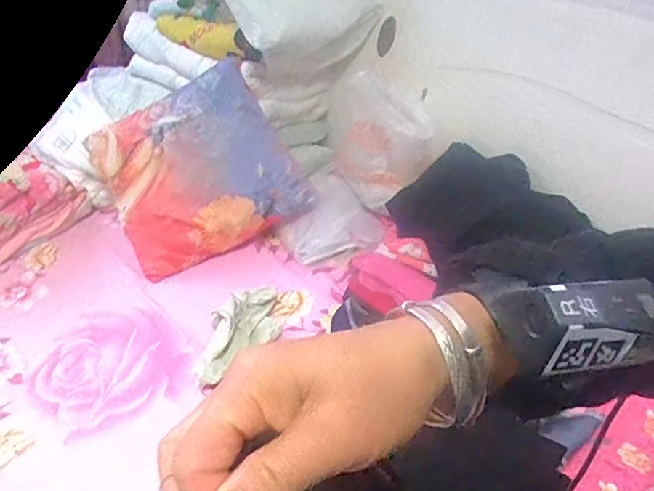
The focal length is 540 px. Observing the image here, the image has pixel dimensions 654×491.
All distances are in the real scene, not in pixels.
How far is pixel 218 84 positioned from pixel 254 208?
30.3 cm

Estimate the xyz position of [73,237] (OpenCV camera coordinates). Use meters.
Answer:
(-0.600, -0.018, 1.288)

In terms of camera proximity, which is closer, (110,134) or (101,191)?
(110,134)

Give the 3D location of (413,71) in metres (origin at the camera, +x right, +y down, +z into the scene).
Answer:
(0.228, -0.461, 1.441)

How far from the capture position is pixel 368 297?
1057mm

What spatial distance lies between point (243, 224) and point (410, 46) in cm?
62.4

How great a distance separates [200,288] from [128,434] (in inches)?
13.54

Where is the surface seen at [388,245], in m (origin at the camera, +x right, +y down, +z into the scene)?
(0.134, -0.001, 1.189)

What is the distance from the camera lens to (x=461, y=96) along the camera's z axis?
121.1cm

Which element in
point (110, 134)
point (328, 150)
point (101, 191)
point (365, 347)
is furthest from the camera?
point (328, 150)

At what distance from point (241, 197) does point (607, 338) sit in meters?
1.040

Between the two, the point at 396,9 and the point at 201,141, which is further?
the point at 396,9

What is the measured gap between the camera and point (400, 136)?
122.8 cm

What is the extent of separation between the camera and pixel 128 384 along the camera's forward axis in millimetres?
961

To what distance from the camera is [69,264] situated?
1.211 metres

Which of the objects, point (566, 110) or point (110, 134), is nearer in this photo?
point (566, 110)

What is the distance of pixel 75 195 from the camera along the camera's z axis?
1.269m

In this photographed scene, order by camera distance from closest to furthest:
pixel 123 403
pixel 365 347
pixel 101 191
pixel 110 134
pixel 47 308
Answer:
pixel 365 347, pixel 123 403, pixel 47 308, pixel 110 134, pixel 101 191

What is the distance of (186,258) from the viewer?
117.3cm

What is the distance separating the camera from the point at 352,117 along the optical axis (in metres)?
1.287

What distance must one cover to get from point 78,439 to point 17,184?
59.4 cm

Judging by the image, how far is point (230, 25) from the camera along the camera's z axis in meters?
1.268

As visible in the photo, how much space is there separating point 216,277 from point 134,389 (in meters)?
0.297
